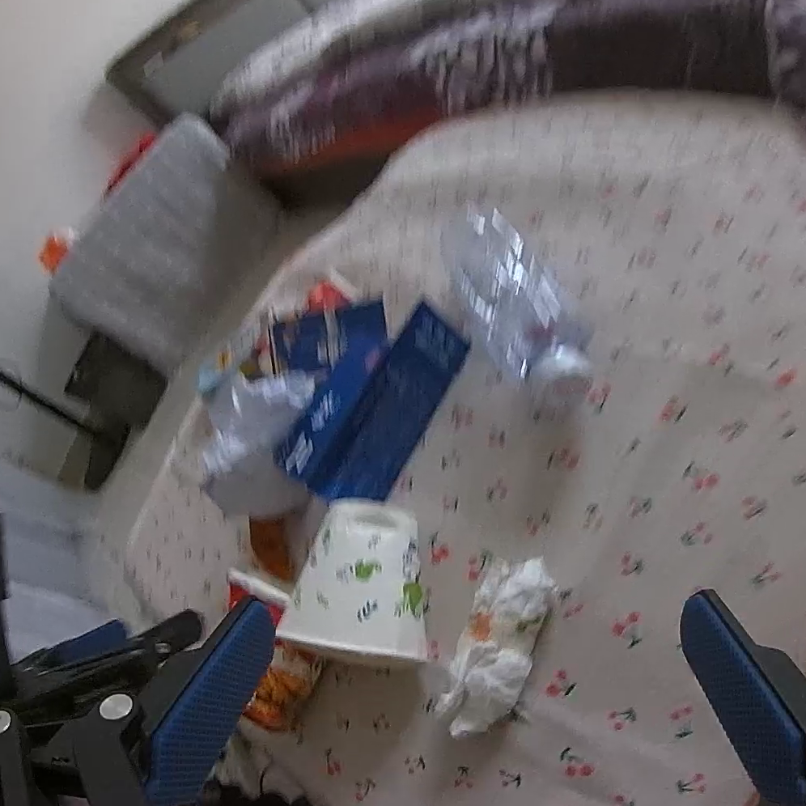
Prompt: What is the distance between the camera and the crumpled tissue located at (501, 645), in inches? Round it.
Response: 9 inches

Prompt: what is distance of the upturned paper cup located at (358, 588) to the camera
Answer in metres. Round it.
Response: 0.23 metres

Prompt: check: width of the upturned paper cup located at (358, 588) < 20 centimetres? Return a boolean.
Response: true

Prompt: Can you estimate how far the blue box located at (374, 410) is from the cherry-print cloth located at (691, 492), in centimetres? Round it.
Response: 19 centimetres

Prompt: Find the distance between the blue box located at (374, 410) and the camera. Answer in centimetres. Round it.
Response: 31 centimetres

